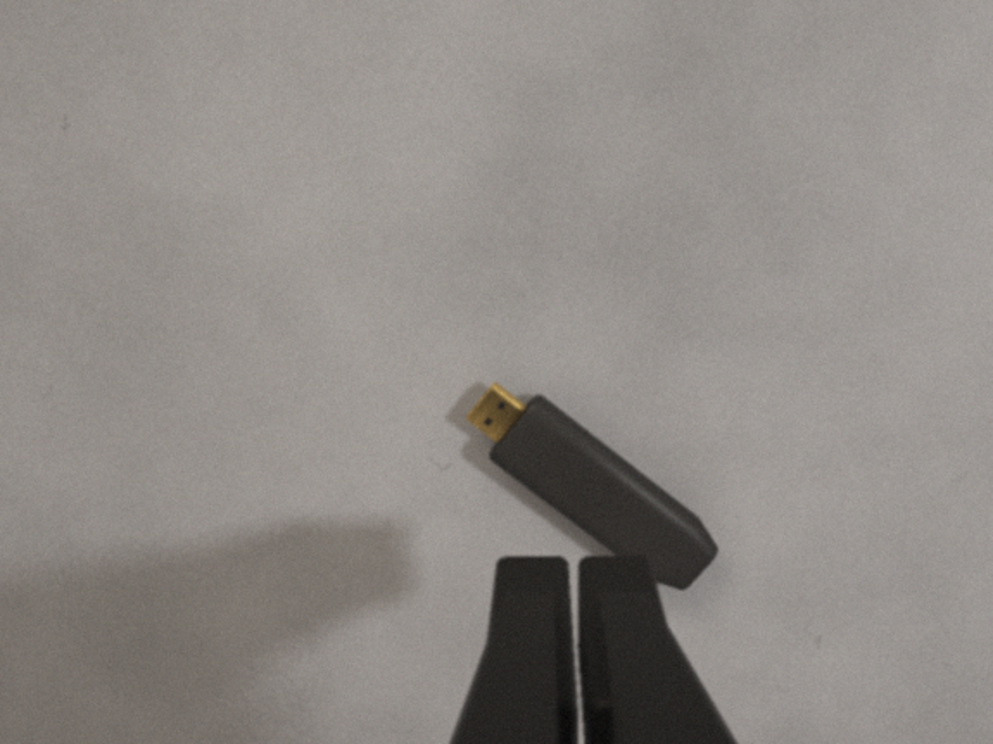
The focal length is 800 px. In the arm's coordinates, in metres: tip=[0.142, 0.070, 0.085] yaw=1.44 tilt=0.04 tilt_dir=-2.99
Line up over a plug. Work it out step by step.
Plug: pixel (593, 485)
Where the gripper would land: (568, 510)
Offset right in the picture ≈ 0.005 m
Offset up in the picture ≈ 0.004 m
Picture right, in the arm's axes = (cos(yaw), sin(yaw)) = (cos(1.44), sin(1.44)) = (0.130, 0.991)
Picture up, in the arm's axes = (-sin(yaw), cos(yaw)) = (-0.991, 0.130)
Move = offset right × picture right + offset up × picture up = 0.005 × (0.130, 0.991) + 0.004 × (-0.991, 0.130) = (-0.003, 0.005) m
New position = tip + move = (0.142, 0.070) + (-0.003, 0.005) = (0.139, 0.075) m
Distance to move = √((-0.003)² + 0.005²) = 0.006 m
Lined up before moving (within 0.02 m)? 0.006 < 0.02, so yes
